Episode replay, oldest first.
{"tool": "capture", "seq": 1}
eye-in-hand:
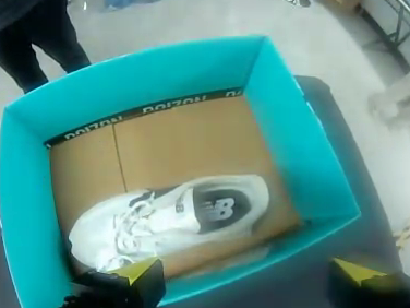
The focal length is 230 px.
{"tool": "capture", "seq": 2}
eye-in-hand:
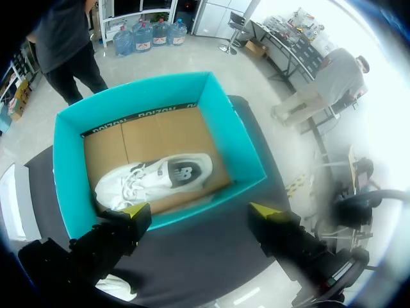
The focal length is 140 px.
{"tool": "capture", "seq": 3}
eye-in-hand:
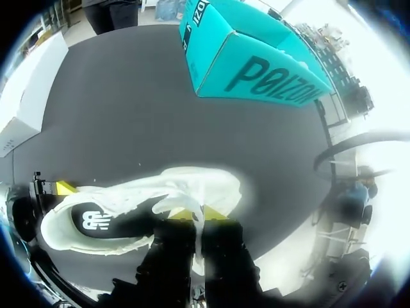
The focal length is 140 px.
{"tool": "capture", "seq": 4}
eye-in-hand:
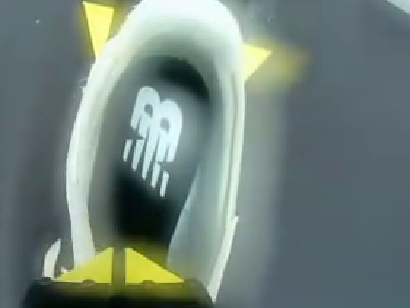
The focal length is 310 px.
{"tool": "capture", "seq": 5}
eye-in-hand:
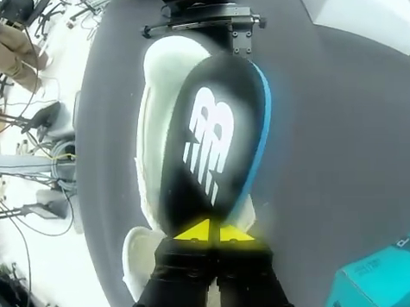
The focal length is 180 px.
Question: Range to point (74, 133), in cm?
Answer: 79.3

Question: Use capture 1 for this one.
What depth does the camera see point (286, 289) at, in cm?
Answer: 31.5

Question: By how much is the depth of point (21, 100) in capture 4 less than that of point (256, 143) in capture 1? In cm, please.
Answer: 21.9

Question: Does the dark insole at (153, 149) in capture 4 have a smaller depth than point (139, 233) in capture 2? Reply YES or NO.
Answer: NO

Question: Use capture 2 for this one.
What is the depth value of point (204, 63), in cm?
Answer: 167.3

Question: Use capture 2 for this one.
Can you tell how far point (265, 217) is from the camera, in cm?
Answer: 7.4

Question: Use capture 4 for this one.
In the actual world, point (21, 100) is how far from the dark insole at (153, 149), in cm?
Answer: 10.6

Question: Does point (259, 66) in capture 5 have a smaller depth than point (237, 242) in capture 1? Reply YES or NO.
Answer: YES

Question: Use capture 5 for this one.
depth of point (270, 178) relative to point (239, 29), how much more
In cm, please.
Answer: 4.2

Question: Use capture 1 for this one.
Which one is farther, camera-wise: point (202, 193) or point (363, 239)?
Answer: point (363, 239)

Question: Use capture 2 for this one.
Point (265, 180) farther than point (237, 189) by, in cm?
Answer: 17.4

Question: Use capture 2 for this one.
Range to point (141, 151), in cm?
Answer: 35.0

